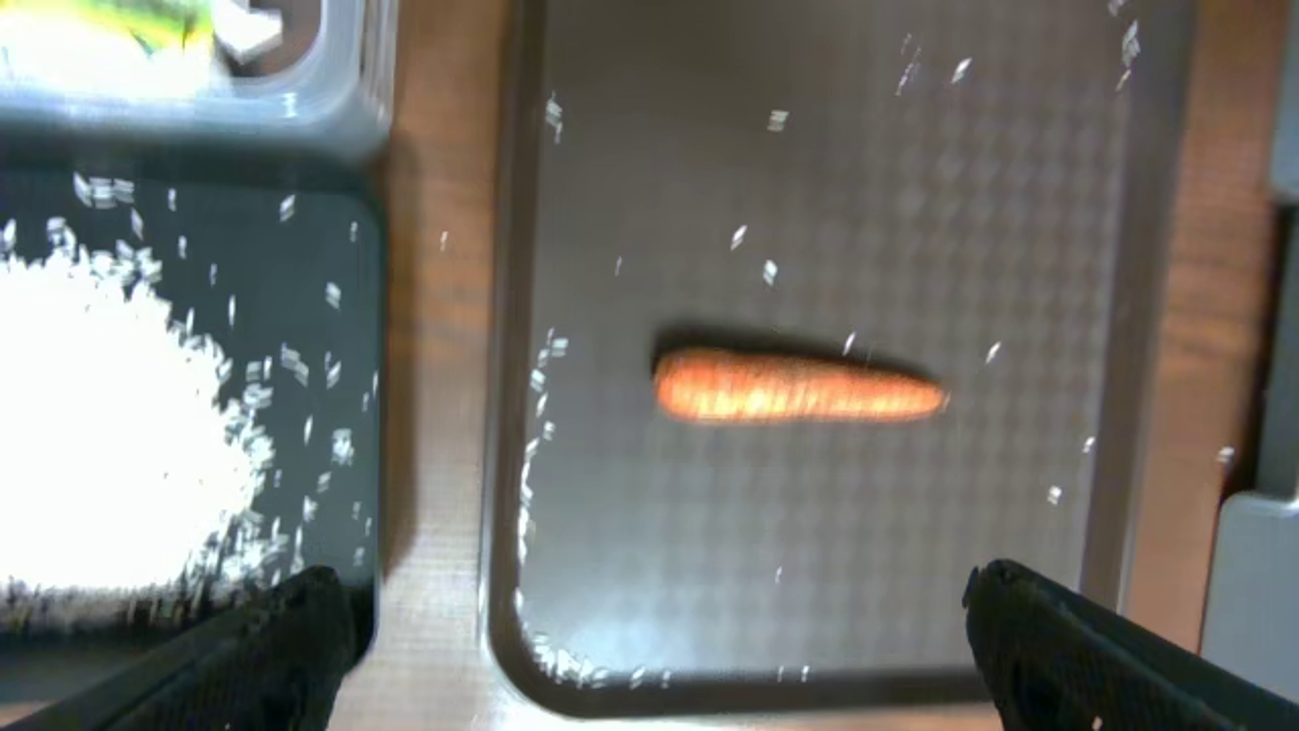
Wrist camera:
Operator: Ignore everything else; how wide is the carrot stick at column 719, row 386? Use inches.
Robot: That'd be about 1 inch.
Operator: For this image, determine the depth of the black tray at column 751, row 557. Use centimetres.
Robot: 29 centimetres.
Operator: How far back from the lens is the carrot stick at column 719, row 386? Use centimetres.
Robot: The camera is 27 centimetres from the carrot stick at column 719, row 386.
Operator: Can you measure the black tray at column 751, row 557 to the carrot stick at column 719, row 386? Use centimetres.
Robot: The distance is about 8 centimetres.
